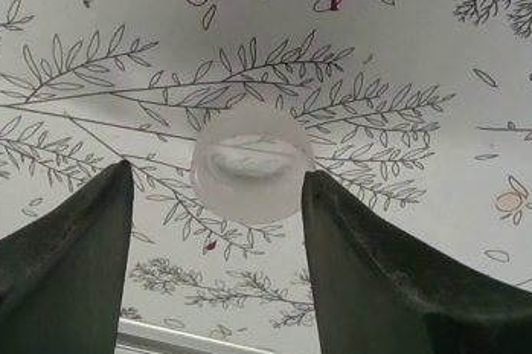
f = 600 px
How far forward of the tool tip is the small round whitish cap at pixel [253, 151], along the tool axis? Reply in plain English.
The small round whitish cap at pixel [253, 151] lies ahead of the gripper tips, along the gripper axis, by 0.012 meters.
